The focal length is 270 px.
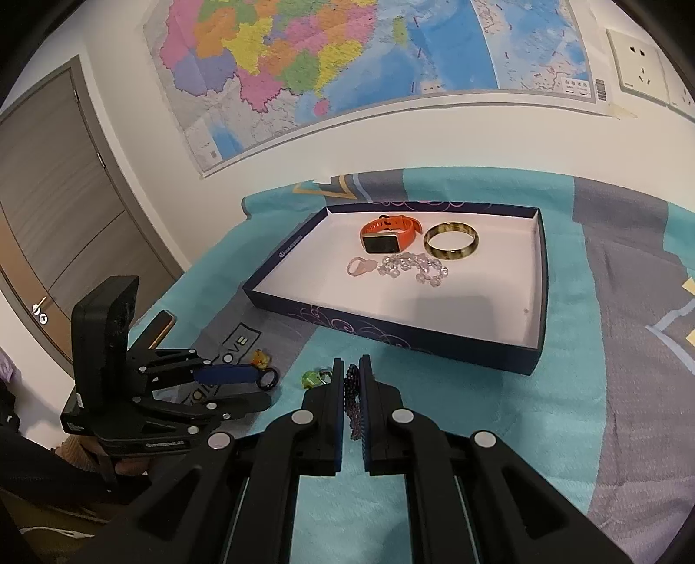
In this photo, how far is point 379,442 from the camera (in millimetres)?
70

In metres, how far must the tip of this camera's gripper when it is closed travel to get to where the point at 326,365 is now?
0.09

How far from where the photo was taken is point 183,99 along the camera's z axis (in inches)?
17.70

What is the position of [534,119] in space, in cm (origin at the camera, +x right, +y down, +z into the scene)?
(23.2, -22.6, 21.3)

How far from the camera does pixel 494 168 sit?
0.29 metres

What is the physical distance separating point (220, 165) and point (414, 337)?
0.68 meters

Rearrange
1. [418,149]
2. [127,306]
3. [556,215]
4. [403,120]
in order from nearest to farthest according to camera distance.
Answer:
[127,306] < [556,215] < [403,120] < [418,149]

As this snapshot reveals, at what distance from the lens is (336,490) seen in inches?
5.46

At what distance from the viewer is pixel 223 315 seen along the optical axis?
1.059 feet

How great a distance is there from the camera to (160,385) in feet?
0.56

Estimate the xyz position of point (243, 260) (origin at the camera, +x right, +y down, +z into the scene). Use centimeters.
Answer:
(-17.7, -6.8, 41.9)

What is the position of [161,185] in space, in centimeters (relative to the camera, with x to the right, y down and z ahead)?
(-80.6, -49.2, 85.6)

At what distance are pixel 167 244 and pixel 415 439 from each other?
1.56 metres

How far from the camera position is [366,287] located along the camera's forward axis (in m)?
0.27

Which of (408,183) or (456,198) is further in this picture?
(408,183)

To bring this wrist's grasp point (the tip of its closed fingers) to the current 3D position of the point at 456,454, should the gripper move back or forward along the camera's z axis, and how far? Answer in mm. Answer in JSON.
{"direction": "back", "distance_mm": 64}

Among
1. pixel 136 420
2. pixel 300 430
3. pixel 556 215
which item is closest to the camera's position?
pixel 300 430

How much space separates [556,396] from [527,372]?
2.9 cm

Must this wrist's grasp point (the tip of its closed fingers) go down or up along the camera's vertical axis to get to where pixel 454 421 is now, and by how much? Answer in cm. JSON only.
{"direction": "down", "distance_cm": 4.1}

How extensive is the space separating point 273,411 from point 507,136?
0.41m

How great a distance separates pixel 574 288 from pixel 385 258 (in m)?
0.20

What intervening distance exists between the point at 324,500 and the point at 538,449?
0.453 ft

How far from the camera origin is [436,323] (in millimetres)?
208

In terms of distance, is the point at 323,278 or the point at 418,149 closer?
the point at 323,278

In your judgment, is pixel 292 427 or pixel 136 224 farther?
pixel 136 224

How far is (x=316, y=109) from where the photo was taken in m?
0.36

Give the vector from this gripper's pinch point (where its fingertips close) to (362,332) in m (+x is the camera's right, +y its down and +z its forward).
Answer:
(0.010, -0.009, 0.090)
